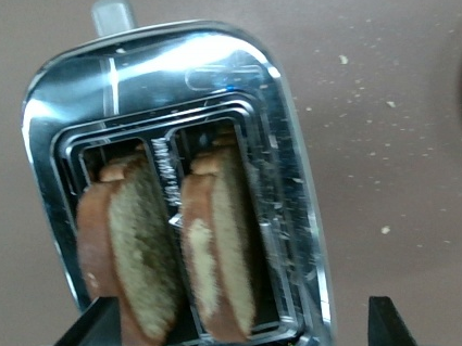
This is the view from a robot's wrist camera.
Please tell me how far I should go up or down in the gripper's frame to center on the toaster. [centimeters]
up by 8.8

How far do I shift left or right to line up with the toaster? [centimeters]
left by 4.9

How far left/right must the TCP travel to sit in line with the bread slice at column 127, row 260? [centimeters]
left by 6.6

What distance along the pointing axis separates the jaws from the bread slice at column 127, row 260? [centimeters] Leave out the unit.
5.9

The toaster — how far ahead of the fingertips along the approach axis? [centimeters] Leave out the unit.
6.8

